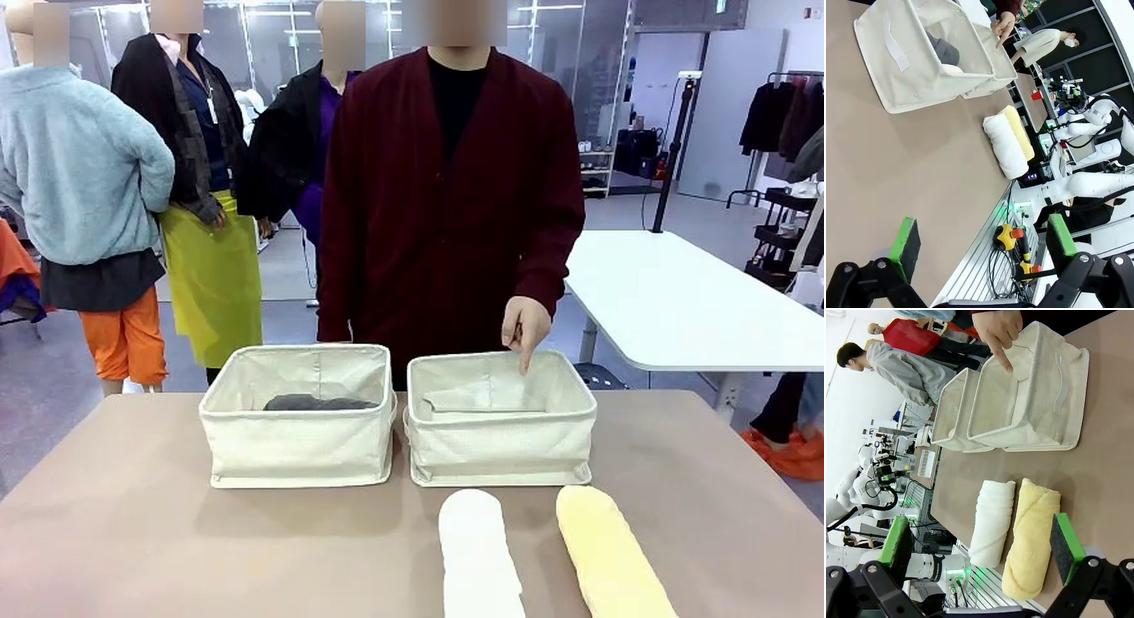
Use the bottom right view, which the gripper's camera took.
Prompt: How much jaw opening does the white towel at (992, 520) require? [inches] Answer in JSON.
Response: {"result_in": 3.2}

Prompt: How far away does the white towel at (992, 520) sit from the point where this was shot? [inches] Answer in JSON.
Response: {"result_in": 22.3}

